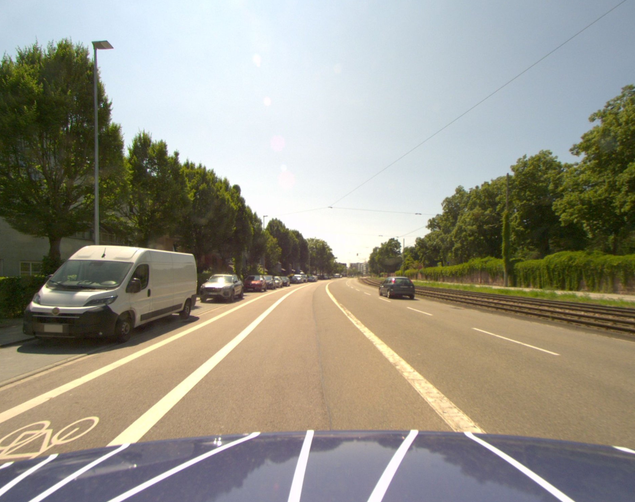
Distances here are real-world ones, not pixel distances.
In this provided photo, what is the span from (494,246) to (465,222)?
5734mm

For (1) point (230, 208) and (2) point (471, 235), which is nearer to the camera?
(1) point (230, 208)

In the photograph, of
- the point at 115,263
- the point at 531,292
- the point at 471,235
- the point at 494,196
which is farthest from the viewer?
the point at 471,235

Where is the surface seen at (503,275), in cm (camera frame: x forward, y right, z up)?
(3530, 2104, -296)

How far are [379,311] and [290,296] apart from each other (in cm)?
1172

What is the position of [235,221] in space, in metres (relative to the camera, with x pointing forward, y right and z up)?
(26.71, -7.22, 2.46)

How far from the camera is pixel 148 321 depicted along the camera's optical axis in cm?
846

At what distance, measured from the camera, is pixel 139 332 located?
9.05 m

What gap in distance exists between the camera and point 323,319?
9.96 meters

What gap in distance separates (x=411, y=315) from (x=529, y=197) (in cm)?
3362

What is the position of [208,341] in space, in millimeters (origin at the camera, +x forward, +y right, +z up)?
(7868, -2900, -2394)

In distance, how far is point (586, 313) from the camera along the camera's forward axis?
11416mm

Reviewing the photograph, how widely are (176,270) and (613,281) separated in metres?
27.1

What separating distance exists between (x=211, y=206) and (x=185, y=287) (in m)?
16.1

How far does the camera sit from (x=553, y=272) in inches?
1049

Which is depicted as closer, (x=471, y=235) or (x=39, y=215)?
(x=39, y=215)

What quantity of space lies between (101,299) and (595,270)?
2947 cm

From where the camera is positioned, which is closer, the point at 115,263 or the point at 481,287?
the point at 115,263

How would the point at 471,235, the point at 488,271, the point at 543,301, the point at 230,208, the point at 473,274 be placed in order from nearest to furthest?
the point at 543,301
the point at 230,208
the point at 488,271
the point at 473,274
the point at 471,235

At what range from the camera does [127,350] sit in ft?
22.9

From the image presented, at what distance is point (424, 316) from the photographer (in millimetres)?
10824

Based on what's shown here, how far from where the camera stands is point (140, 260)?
821cm

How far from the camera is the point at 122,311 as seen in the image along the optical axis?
7192mm
